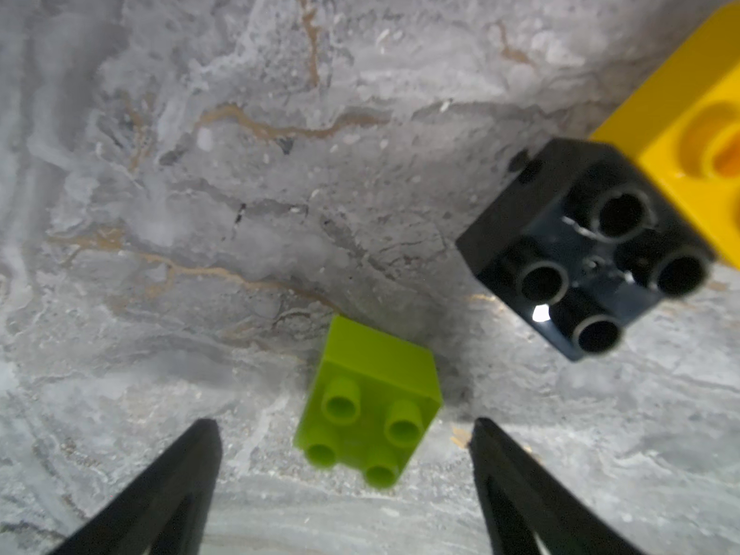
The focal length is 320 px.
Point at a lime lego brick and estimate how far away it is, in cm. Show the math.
Pixel: (374, 400)
Edge pixels: (313, 386), (427, 426)
Span in pixels = √((427 - 313)² + (426 - 386)²) = 121 px
Physical span ≈ 2.9 cm
Distance = focal length × physical span / span in pixels = 320 × 2.9 / 121 = 7.7 cm
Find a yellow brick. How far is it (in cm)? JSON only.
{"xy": [708, 124], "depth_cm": 5.3}
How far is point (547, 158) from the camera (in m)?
0.067
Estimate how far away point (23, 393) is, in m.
0.123
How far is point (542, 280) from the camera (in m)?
0.064
